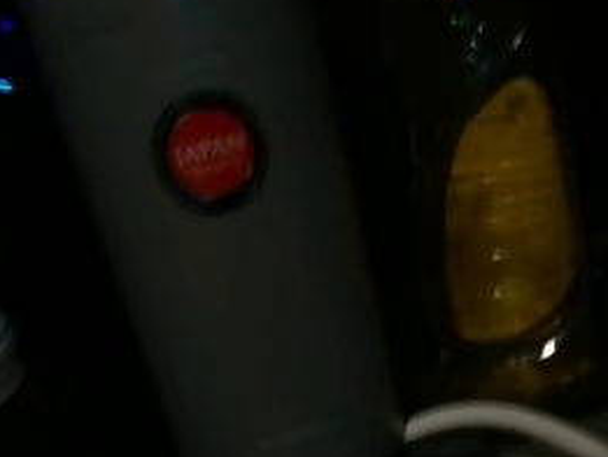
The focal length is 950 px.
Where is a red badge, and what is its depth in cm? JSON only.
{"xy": [213, 201], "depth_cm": 39.1}
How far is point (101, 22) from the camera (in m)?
0.372
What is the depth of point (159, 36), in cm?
37.2
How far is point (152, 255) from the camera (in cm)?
40.6
